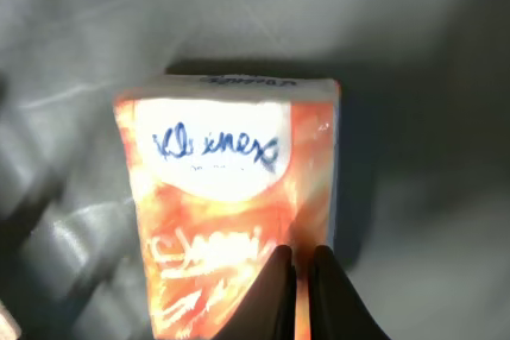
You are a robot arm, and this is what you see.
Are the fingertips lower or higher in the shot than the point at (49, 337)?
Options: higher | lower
higher
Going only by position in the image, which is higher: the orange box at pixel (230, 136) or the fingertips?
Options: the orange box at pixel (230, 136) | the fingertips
the orange box at pixel (230, 136)
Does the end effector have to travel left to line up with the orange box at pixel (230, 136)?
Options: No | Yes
Yes
